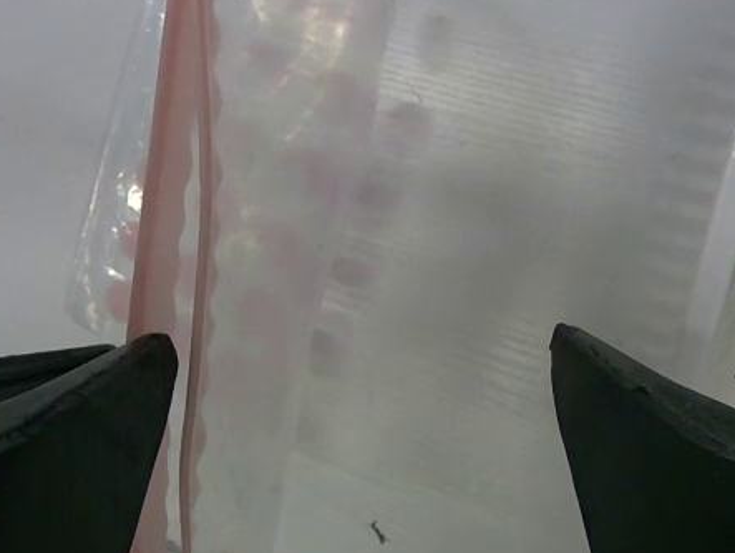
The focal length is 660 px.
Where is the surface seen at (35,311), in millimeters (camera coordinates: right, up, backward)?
(-215, -22, -429)

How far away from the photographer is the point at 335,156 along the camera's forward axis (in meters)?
0.318

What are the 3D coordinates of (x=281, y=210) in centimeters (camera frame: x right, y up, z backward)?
(-4.4, 3.4, -33.6)

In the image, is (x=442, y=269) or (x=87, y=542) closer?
(x=87, y=542)

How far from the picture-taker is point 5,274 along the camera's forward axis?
43.7 centimetres

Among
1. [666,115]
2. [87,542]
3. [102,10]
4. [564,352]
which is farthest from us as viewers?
[102,10]

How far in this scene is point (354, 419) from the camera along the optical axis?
1.098 ft

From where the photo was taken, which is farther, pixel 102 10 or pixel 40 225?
pixel 40 225

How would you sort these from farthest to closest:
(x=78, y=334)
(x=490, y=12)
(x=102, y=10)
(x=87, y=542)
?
(x=78, y=334) → (x=102, y=10) → (x=490, y=12) → (x=87, y=542)

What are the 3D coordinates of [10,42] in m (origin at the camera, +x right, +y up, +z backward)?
(-0.221, 0.145, -0.405)

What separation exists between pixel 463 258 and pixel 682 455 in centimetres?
21.5

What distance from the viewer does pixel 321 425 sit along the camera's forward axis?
34.4 cm

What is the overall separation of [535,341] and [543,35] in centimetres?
12.9

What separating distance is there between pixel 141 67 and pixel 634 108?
261 mm

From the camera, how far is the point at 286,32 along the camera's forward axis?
320 millimetres

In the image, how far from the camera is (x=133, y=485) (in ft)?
0.414

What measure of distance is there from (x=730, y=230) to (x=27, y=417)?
171 millimetres

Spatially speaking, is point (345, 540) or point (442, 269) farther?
point (345, 540)

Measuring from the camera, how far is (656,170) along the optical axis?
25.5 centimetres

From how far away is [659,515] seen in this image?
3.58 inches

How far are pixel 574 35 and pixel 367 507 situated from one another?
24.4cm

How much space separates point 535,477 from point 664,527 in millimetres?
216

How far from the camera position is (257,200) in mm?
341
